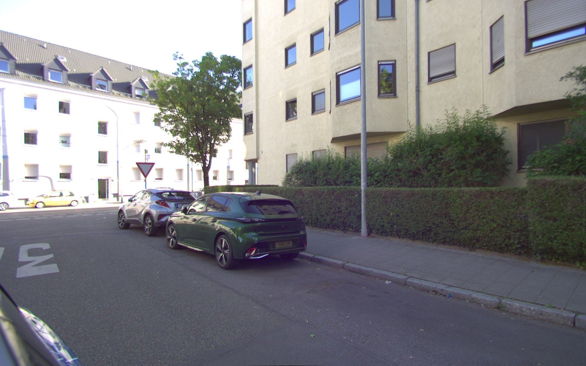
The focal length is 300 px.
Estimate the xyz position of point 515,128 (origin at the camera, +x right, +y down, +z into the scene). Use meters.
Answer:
(6.22, -1.43, 8.35)

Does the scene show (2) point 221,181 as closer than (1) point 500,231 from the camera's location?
No

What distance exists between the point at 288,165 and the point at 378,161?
6.60 metres

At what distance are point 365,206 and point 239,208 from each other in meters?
3.98

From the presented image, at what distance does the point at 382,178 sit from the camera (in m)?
9.19

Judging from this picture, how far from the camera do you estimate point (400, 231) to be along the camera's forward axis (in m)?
7.61

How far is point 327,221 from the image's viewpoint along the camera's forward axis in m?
9.53

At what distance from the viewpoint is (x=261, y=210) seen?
18.2 feet

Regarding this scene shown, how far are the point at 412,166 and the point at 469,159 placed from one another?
1387 mm

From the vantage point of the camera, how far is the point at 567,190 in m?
5.05

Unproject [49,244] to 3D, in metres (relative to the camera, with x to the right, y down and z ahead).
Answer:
(-6.62, 1.68, 8.44)

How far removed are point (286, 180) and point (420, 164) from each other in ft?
19.6

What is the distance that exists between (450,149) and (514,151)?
2.23 meters

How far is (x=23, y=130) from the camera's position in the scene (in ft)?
88.3

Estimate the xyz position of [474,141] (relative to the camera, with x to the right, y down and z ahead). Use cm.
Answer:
(446, -95, 731)

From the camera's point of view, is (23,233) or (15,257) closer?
(15,257)

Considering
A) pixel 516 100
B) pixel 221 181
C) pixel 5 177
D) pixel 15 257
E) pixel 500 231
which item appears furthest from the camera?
pixel 221 181

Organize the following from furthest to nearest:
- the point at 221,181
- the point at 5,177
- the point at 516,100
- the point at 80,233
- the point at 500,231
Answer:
1. the point at 221,181
2. the point at 5,177
3. the point at 80,233
4. the point at 516,100
5. the point at 500,231

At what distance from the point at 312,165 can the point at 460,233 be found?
6162mm

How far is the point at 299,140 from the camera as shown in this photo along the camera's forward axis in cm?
1497

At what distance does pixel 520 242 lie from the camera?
5701mm

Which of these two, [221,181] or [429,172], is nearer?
[429,172]

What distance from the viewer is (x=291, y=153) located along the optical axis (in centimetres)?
1548
